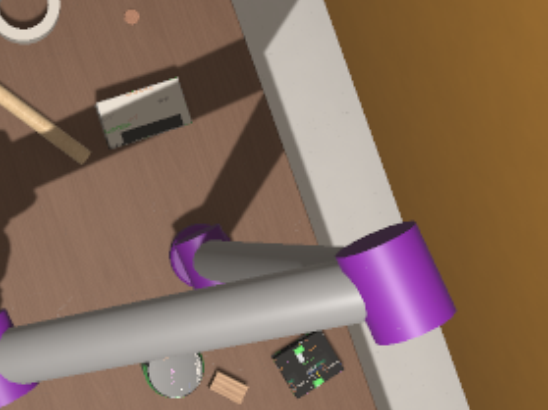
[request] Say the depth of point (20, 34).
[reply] 1.60 m
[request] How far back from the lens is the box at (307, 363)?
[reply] 1.71 m
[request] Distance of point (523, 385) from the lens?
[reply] 2.15 m
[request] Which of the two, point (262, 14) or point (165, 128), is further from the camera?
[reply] point (262, 14)
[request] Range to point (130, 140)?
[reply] 1.61 m
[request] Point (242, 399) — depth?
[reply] 1.70 m
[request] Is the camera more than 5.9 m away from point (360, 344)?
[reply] no
